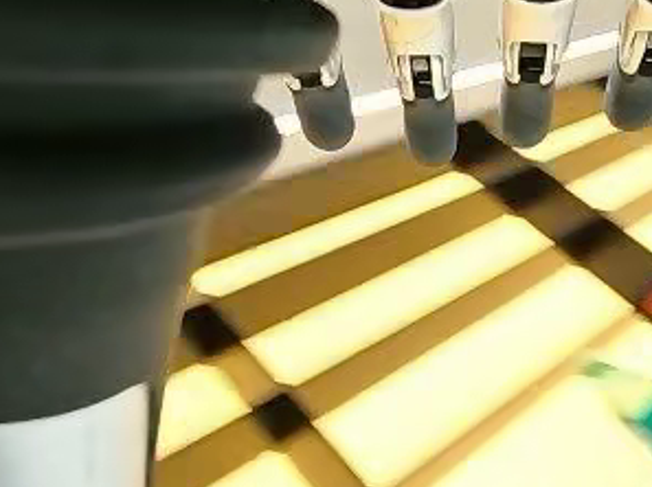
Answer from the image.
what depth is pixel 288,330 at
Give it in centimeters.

82.0 centimeters

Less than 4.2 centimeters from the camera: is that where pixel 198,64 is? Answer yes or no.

No

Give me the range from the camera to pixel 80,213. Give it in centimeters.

5.7 centimeters

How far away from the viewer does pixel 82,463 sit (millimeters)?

69 millimeters

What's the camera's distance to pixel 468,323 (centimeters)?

81.7 centimeters

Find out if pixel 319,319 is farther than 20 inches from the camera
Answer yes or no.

Yes

